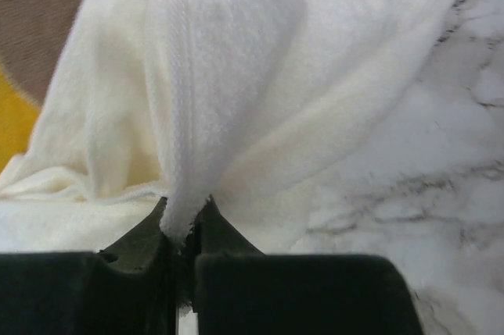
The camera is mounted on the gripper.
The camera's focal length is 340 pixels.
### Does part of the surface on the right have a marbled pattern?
Yes, it is pale with grey marble-like veins.

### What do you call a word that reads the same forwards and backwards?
A palindrome

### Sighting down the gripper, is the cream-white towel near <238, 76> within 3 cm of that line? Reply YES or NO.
NO.

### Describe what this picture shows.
A black gripper pinches a fold of soft cream-white cloth, with a grey-veined marbled surface on the right and brown and yellow areas at the upper left.

